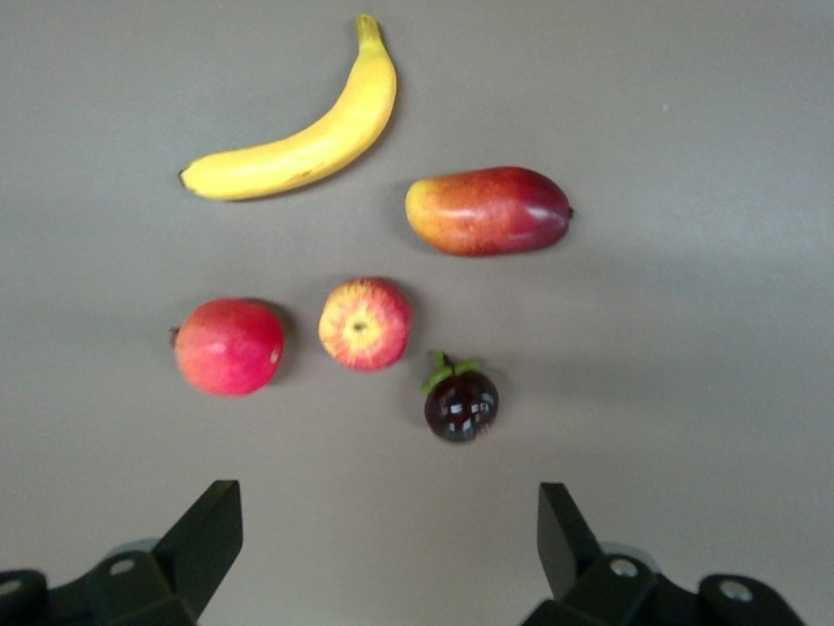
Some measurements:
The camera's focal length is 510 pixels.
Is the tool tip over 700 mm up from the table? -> No
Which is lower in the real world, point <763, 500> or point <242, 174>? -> Point <763, 500>
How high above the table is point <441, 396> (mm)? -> 47 mm
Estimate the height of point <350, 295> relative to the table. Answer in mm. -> 61 mm
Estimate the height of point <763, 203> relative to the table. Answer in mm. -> 0 mm
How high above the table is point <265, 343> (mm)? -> 53 mm
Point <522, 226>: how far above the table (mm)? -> 55 mm
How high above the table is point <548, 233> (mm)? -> 48 mm
